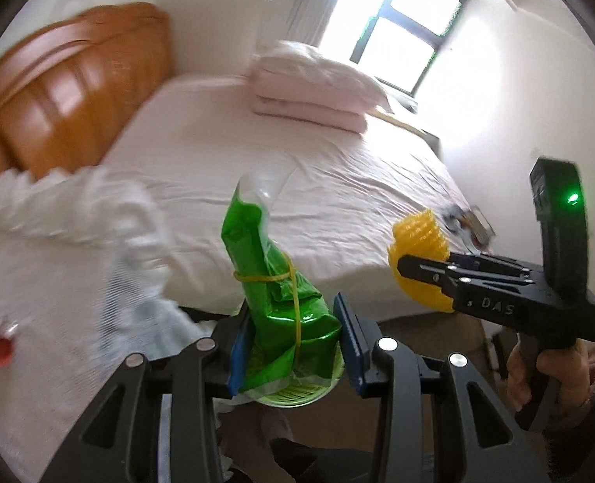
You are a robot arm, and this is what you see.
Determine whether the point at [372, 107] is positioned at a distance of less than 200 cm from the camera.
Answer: Yes.
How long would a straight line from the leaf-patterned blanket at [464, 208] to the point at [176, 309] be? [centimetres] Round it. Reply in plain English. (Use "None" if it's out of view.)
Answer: None
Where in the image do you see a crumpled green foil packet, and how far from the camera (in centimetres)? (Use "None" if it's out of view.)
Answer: [260, 262], 9 cm
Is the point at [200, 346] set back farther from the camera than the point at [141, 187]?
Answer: No.
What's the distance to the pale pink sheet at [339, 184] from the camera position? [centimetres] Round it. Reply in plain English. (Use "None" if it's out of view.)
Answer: It's roughly 88 cm from the lens.
